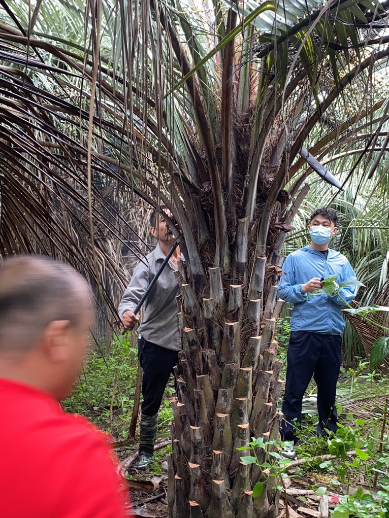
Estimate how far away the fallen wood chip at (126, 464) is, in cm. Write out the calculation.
Edge pixels: (136, 451), (120, 474)
True span ≈ 18.1 cm
Span in the image = √((136 - 120)² + (474 - 451)²) = 28 px
Focal length ≈ 540 px
Distance from the camera = focal length · true span / span in the image = 540 · 18.1 / 28 = 349.1 cm
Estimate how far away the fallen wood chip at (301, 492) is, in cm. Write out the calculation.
Edge pixels: (285, 491), (314, 493)
True span ≈ 16.4 cm
Span in the image = √((314 - 285)² + (493 - 491)²) = 29 px
Distance from the camera = focal length · true span / span in the image = 540 · 16.4 / 29 = 305.4 cm
